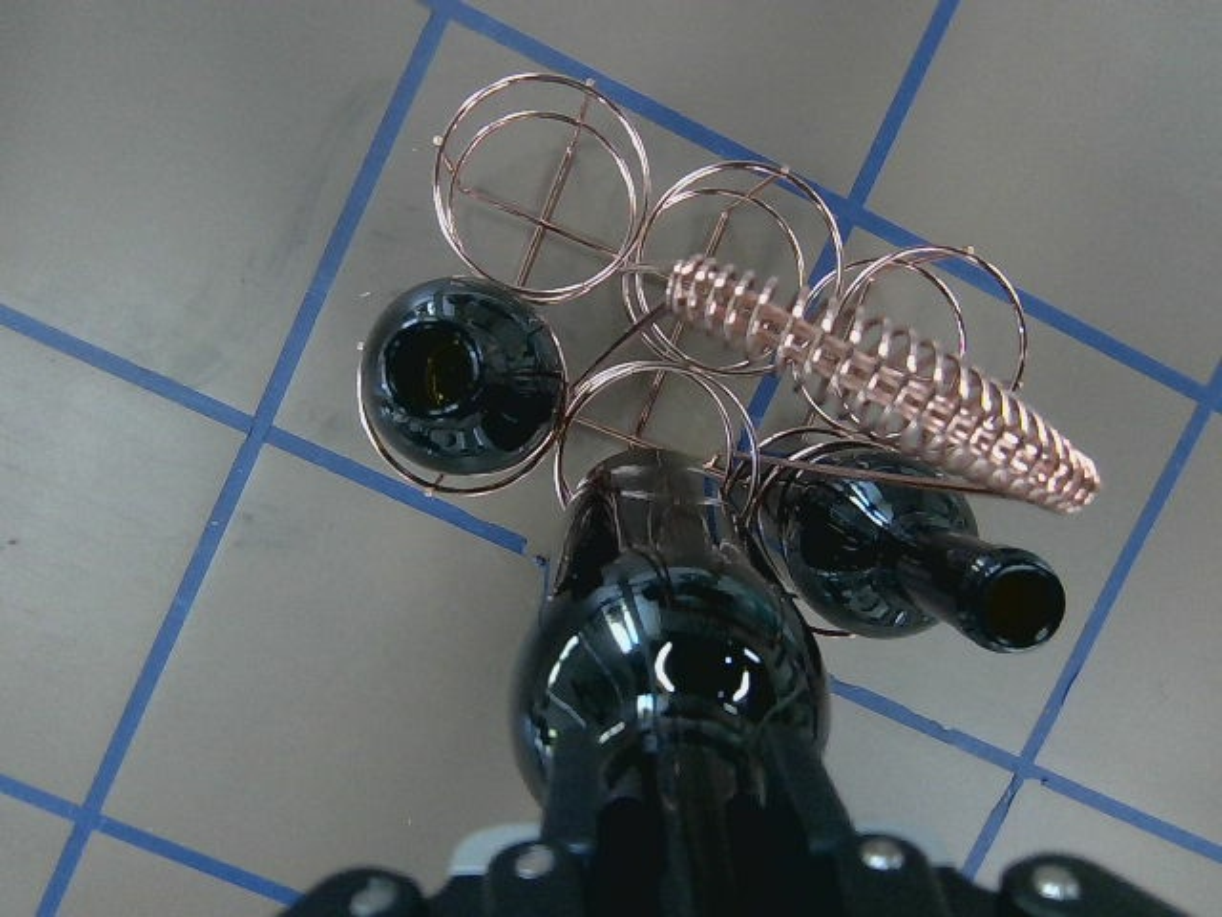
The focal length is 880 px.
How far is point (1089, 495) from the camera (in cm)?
17.6
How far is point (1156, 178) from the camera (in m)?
0.48
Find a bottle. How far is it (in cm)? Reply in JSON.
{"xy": [461, 392], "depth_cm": 22.2}
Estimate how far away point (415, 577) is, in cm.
48.3
